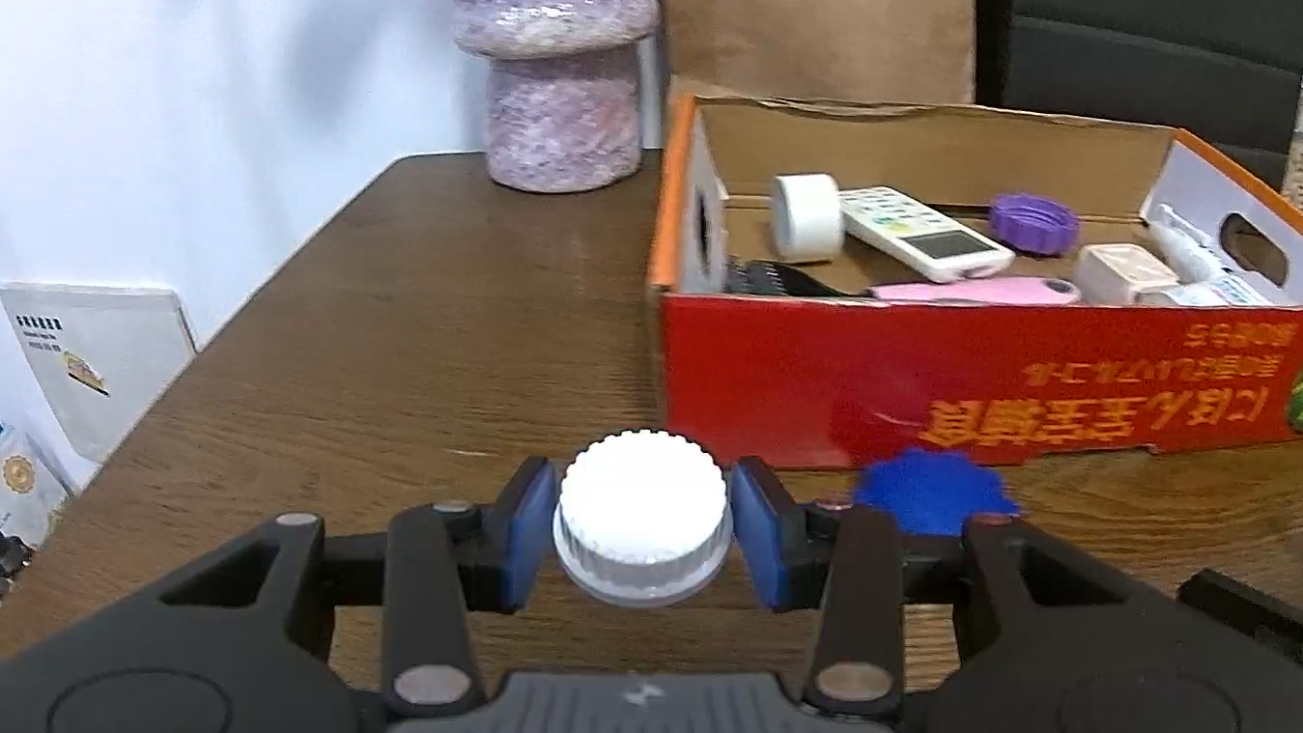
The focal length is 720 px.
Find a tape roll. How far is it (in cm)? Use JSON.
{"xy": [803, 204], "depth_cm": 34.1}
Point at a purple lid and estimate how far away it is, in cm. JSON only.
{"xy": [1033, 225], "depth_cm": 35.6}
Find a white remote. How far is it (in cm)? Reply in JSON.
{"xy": [889, 221], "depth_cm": 34.3}
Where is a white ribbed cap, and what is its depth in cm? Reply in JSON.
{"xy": [641, 518], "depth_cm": 13.7}
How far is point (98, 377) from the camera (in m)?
0.789
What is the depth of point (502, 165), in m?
0.469
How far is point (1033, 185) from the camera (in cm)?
40.6
